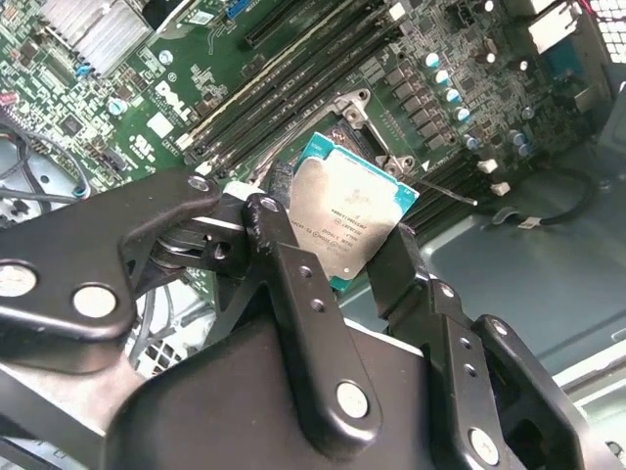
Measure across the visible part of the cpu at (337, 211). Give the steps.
Actual size ≈ 4.1 cm
Endpoints: (293, 178), (382, 245)
Size in pixels = √((382 - 293)² + (245 - 178)²) = 111 px
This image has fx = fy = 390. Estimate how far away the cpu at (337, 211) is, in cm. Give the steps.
Distance = focal length × actual size / size in pixels = 390 × 4.1 / 111 = 14.4 cm
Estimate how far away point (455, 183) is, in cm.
28.0
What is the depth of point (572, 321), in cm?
18.5
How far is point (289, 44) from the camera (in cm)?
23.6
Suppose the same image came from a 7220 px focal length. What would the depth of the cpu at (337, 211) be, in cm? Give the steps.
Distance = focal length × actual size / size in pixels = 7220 × 4.1 / 111 = 266.7 cm
